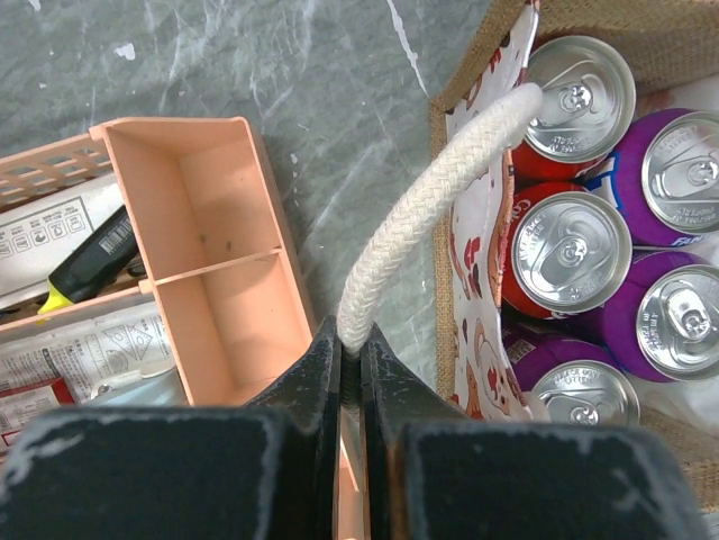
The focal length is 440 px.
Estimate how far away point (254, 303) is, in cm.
28.6
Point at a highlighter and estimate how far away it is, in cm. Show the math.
Position in the image: (101, 258)
Edge pixels: (73, 251), (106, 285)
Size in the image = √((106 − 73)² + (285 − 251)²) = 47 px
True size ≈ 2.7 cm
Distance = focal length × true size / size in the image = 440 × 2.7 / 47 = 25.3 cm
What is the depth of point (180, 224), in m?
0.273
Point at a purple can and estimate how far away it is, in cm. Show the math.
Position in the image: (657, 326)
Edge pixels: (642, 252), (642, 377)
Size in the image = 377 − 252 = 125 px
True size ≈ 5.9 cm
Distance = focal length × true size / size in the image = 440 × 5.9 / 125 = 20.8 cm
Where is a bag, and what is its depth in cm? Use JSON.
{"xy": [667, 38], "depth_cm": 18.3}
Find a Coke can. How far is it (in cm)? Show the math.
Position in the image: (585, 79)
Edge pixels: (565, 179), (589, 37)
Size in the image = √((589 − 565)² + (179 − 37)²) = 144 px
True size ≈ 5.9 cm
Distance = focal length × true size / size in the image = 440 × 5.9 / 144 = 18.0 cm
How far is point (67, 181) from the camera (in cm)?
27.1
